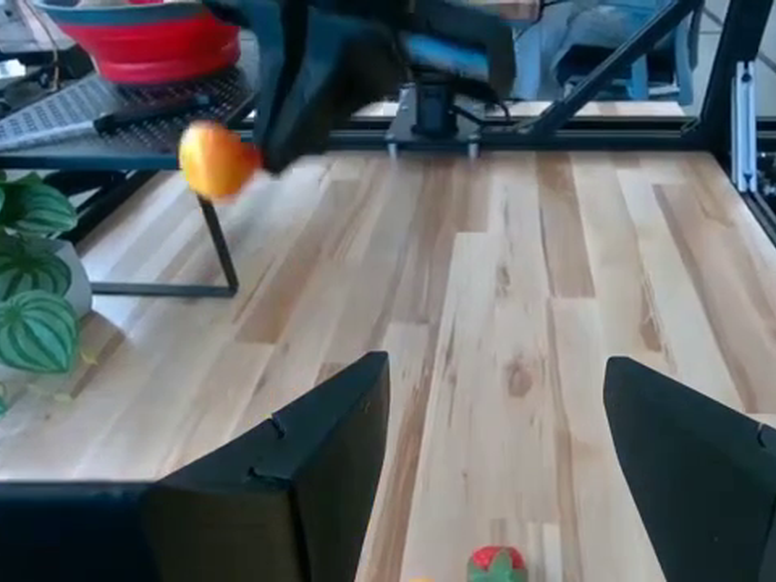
Question: An arrow in the image starts at the strawberry at (503,558) and ends at the orange fruit at (219,160). Ignoring vertical movement, which way does it point, left or right?
Answer: left

Question: If the column index for the orange fruit at (219,160) were accidentally copied from the strawberry at (503,558), would it be too small or too large, with columns numbered left to right?
Answer: too large

